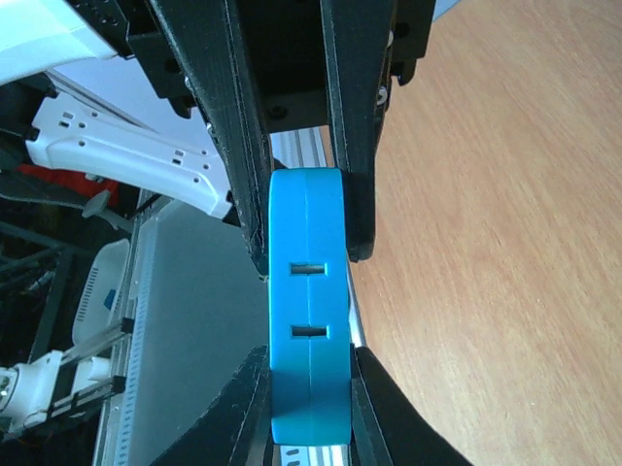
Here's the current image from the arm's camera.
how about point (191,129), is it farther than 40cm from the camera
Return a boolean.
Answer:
true
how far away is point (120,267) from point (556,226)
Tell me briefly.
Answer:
Estimated: 133.5cm.
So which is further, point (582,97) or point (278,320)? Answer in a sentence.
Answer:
I think point (582,97).
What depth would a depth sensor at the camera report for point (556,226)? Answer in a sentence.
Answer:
It's about 33.7cm away.
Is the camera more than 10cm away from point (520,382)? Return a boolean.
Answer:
true
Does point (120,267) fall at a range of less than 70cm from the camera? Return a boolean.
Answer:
false
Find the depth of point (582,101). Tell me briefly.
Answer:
36.3cm from the camera.
